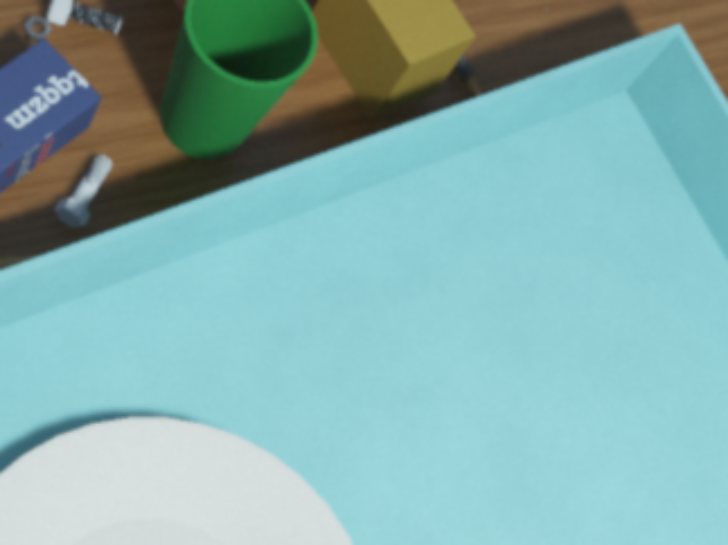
camera range to the spot at pixel column 490, row 352 = 1084 mm
estimated depth of the cup at column 242, row 41 = 1060 mm
measured depth of the bolt at column 80, row 12 = 1077 mm
